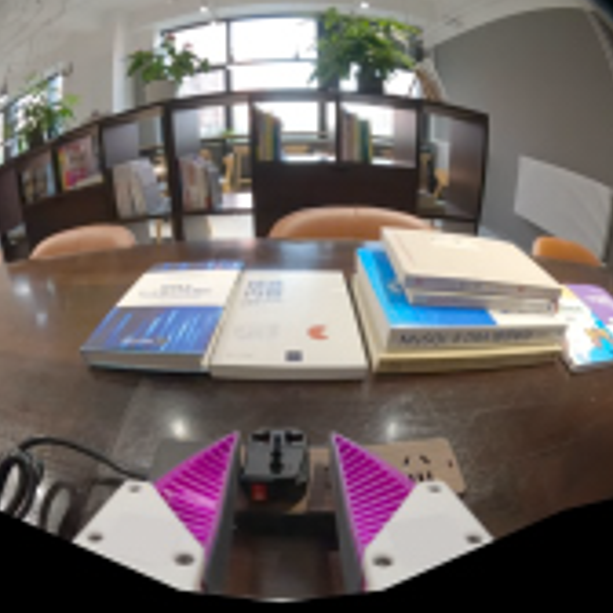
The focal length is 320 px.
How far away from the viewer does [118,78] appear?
3.972 meters

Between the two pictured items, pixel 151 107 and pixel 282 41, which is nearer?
pixel 151 107

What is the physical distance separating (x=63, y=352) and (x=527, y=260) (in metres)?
0.664

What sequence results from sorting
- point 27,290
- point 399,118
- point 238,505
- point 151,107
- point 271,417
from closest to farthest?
point 238,505 → point 271,417 → point 27,290 → point 151,107 → point 399,118

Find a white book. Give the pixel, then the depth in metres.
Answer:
(293, 319), 0.377 metres

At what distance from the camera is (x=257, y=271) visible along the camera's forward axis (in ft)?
1.606

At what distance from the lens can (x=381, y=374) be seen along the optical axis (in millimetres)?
321

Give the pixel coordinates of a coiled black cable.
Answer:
[31, 479]

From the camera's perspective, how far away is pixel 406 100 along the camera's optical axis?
120.2cm

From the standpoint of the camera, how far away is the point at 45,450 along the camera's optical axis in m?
0.200

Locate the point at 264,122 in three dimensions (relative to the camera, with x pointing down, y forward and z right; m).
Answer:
(-0.840, 1.272, -0.175)

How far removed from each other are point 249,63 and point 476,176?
5.278m

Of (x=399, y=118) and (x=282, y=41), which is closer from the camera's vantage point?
(x=399, y=118)

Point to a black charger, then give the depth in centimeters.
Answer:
[279,468], 16.8 centimeters

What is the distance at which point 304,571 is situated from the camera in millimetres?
152

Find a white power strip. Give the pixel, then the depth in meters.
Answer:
[425, 465], 0.190 meters

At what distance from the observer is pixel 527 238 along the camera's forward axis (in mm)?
3011

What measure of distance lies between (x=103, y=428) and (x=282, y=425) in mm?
172

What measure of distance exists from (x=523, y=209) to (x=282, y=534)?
3.927m

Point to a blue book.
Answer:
[158,319]

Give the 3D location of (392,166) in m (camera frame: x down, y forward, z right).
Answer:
(-0.634, 1.313, 0.397)

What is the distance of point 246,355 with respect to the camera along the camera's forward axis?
0.318m
